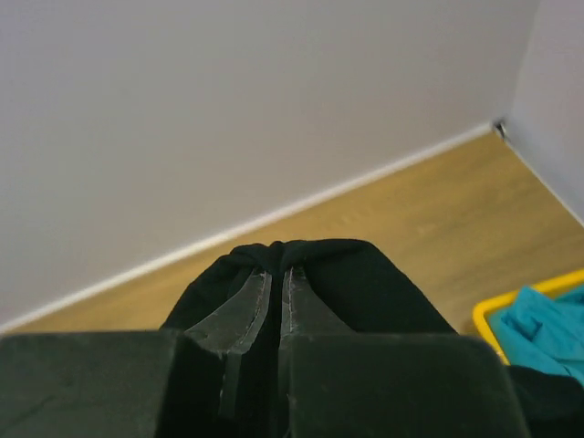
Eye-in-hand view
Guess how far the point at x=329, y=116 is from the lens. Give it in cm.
52.2
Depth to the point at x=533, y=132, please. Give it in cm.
59.0
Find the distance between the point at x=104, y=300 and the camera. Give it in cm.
68.8
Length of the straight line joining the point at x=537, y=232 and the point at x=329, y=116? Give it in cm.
35.0
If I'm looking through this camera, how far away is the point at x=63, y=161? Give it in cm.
45.5
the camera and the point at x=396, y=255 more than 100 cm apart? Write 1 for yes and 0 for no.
0
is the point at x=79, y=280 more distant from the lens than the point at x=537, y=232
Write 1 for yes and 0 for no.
1
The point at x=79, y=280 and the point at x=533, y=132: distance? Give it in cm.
83.8
